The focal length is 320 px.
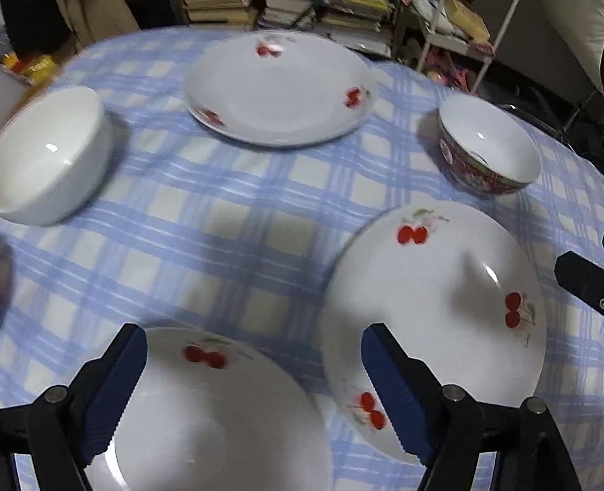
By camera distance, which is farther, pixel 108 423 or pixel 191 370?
pixel 191 370

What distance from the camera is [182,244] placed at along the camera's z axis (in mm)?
221

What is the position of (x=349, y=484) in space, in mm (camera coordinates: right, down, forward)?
(40, 164, 175)

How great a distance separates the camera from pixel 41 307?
18.7 cm

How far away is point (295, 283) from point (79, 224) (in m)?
0.181

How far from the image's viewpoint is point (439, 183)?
0.877ft

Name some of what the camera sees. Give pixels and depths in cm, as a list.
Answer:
- blue checked cloth [208, 237]: 22.4 cm

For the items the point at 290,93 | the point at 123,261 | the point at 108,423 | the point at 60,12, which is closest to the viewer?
the point at 108,423

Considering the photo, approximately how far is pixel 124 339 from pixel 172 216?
6.12 inches

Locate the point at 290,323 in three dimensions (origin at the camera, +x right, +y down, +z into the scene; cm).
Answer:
(-0.7, 5.2, 20.9)

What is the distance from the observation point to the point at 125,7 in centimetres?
63.3

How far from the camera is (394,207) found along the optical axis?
25.1cm

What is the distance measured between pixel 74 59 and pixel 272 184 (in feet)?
1.332

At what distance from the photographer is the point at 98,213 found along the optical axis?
0.719ft

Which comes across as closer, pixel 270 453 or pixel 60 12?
pixel 270 453

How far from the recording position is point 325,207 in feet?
0.785

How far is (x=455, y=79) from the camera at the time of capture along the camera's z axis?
3.057 ft

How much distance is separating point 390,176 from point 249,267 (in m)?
0.143
